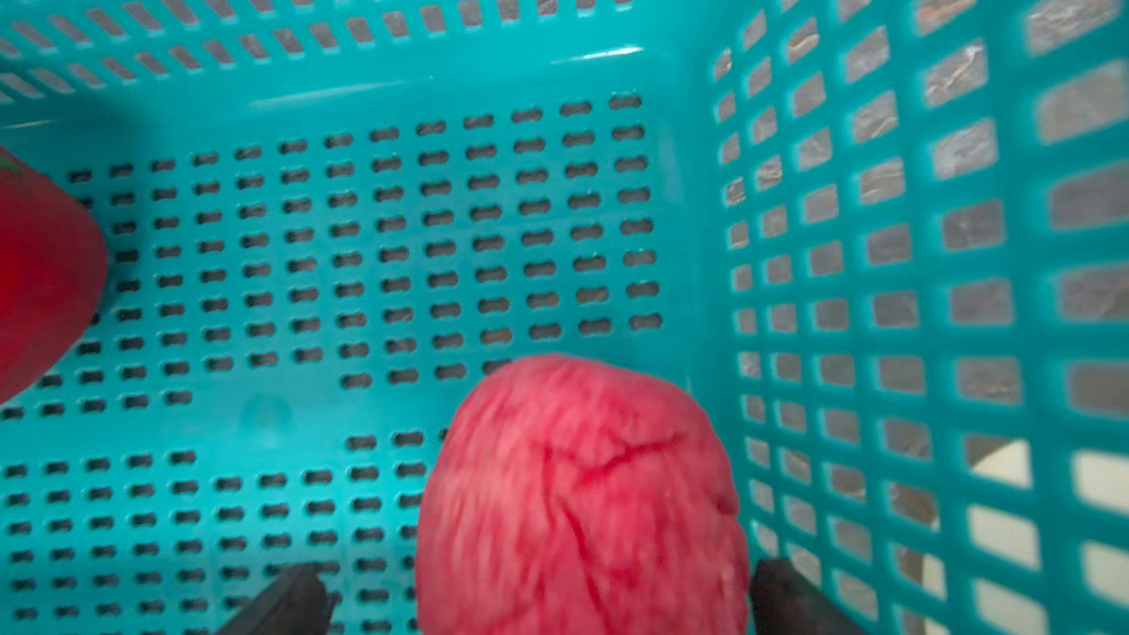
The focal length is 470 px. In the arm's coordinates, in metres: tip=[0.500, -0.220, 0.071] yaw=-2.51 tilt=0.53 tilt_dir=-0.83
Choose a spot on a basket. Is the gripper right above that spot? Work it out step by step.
Basket: at (787, 162)
Spot straight below the gripper: (526, 590)
Gap right in the image ≈ 0.058 m
Gap up in the image ≈ 0.084 m
Image right, in the arm's axes = (cos(yaw), sin(yaw)) = (cos(-2.51), sin(-2.51)) = (-0.807, -0.590)
Image up, in the arm's axes = (-sin(yaw), cos(yaw)) = (0.590, -0.807)
Move = gap right * image right + gap up * image up = 0.058 * (-0.807, -0.590) + 0.084 * (0.590, -0.807) = (0.003, -0.102) m
Goal = tip + move = (0.500, -0.220) + (0.003, -0.102) = (0.503, -0.322) m
Distance to move = sqrt(0.003^2 + (-0.102)^2) = 0.102 m
Lined up (within 0.02 m)? 0.102 >= 0.02, so no
